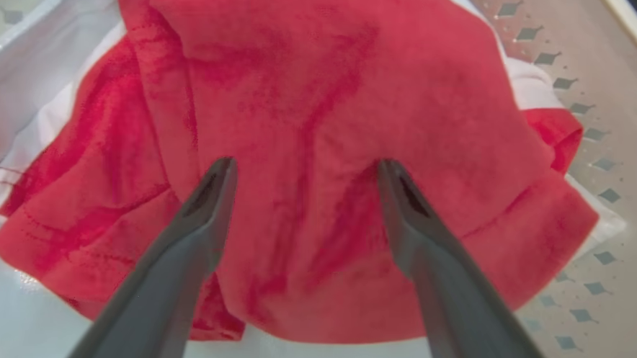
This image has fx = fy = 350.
Prompt: How far is the surface at x=84, y=204 from where the picture was taken?
Response: around 113 mm

Prompt: Next, the distance between the surface at x=119, y=32 and the surface at x=592, y=57.
Response: around 168 mm

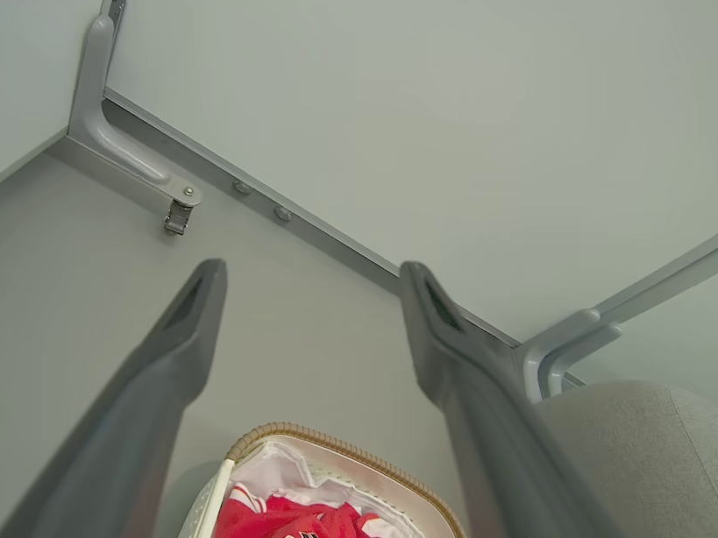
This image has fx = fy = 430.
Prompt: How far is the basket located at x=353, y=456 from where the picture was taken?
Response: around 458 mm

Prompt: Next, the distance between the basket located at x=353, y=456 and the surface at x=645, y=146.
Response: around 579 mm

